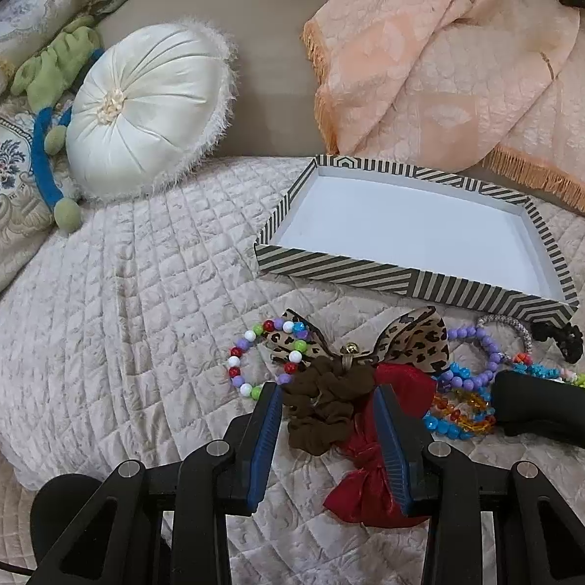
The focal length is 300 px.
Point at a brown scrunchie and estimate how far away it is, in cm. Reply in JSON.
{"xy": [320, 395], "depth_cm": 19.1}
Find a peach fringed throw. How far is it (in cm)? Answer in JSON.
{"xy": [486, 87], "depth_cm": 32.0}
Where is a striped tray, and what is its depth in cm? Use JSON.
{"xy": [551, 304], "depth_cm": 22.8}
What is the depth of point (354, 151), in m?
0.465
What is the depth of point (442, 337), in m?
0.187
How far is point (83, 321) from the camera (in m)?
0.266
